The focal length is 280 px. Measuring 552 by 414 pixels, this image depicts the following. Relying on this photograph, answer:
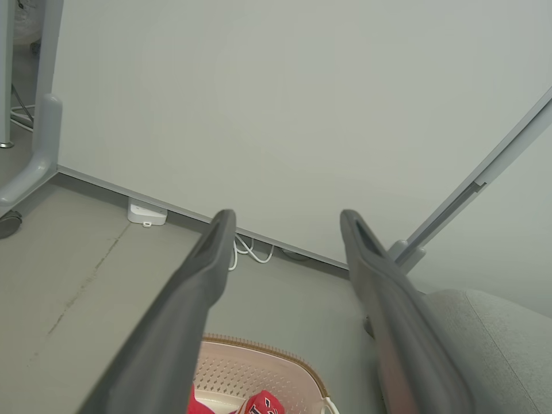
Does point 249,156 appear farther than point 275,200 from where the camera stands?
No

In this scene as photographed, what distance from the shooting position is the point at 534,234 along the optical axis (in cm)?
81.4

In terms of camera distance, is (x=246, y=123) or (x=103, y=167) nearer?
(x=246, y=123)

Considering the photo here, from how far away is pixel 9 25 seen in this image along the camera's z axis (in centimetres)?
61.6

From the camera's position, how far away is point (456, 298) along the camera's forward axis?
0.554 metres

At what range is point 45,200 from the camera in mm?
682

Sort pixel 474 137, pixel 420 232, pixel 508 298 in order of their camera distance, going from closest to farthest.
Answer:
pixel 474 137
pixel 420 232
pixel 508 298

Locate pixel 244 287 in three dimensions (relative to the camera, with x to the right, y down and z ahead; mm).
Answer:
(-81, 211, 748)

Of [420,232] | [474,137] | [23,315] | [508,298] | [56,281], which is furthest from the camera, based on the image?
[508,298]

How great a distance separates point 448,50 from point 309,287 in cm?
69.9

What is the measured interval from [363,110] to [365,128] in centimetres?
4.4

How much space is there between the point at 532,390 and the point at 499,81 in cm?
59.5

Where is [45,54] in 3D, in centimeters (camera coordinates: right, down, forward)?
(-44.4, -29.3, 54.2)

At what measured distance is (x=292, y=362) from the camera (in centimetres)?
47.8

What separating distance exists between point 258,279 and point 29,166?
1.945 feet

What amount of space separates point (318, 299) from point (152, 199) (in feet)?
1.768

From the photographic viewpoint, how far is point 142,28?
0.517 metres

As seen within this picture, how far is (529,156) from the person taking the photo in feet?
2.167

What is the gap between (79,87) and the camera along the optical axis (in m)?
0.578

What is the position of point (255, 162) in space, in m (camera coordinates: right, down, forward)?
(-0.047, -0.107, 0.678)

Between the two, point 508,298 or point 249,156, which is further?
point 508,298

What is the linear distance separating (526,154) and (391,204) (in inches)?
14.29

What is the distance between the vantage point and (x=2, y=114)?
0.711 m
